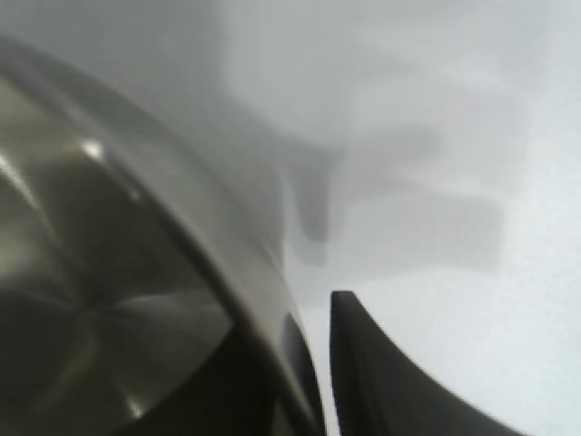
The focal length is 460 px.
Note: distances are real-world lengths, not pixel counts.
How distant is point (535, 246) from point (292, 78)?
0.263ft

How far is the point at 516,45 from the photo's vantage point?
11.8 cm

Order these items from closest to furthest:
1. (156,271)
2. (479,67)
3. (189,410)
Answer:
(189,410)
(479,67)
(156,271)

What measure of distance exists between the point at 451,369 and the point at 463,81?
82 millimetres

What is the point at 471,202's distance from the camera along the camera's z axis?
0.419ft

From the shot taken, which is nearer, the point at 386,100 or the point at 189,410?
the point at 189,410

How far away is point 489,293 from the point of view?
132mm

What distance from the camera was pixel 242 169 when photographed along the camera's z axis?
134 mm

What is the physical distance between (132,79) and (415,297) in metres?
0.10

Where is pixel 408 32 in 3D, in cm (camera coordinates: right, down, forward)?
(3.0, -4.5, 12.0)

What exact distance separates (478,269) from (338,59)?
7.0cm

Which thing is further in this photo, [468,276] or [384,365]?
[468,276]

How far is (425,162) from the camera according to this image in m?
0.13

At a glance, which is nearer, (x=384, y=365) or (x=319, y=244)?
(x=384, y=365)

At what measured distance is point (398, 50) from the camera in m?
0.12

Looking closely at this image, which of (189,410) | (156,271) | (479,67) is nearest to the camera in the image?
(189,410)

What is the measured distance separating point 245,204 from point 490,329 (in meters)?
0.08

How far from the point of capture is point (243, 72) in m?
0.13

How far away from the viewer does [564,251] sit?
127 mm

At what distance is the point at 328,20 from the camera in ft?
0.40

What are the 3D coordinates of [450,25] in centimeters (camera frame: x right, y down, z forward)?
(4.0, -4.6, 11.9)

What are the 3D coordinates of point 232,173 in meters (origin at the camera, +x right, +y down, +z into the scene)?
(-0.018, -0.010, 0.135)

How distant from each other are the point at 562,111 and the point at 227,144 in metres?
0.09
